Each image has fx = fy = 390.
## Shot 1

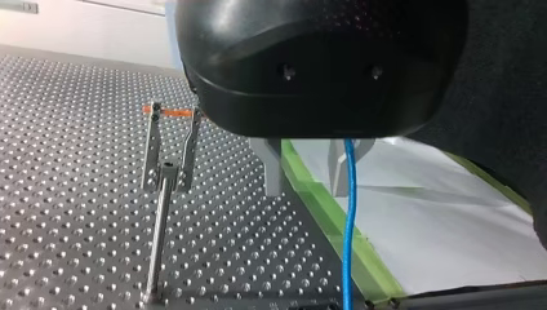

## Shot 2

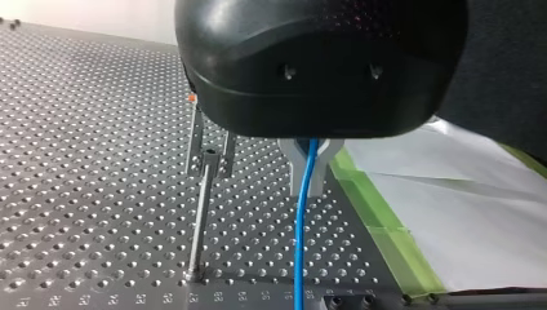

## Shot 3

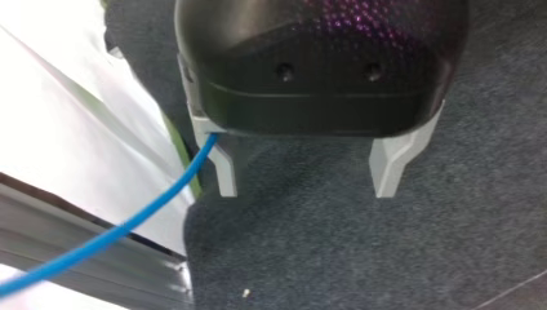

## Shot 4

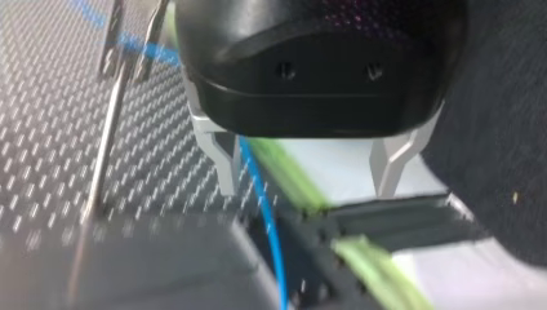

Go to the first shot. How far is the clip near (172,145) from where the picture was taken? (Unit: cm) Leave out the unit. 55.2
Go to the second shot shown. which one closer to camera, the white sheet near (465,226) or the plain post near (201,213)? plain post
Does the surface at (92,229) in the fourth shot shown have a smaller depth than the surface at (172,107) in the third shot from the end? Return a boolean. true
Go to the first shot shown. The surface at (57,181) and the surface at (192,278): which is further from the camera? surface at (57,181)
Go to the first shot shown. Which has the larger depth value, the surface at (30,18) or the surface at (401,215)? surface at (30,18)
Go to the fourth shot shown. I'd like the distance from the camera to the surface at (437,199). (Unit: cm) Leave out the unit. 59.5
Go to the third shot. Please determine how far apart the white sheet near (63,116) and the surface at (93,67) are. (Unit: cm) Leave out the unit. 21.4
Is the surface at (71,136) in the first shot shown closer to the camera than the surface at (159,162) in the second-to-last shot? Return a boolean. true
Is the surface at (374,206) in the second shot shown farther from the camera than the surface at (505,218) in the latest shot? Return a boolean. false
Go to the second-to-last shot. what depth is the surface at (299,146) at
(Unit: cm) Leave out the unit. 53.5
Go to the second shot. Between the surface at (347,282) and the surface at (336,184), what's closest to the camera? surface at (347,282)
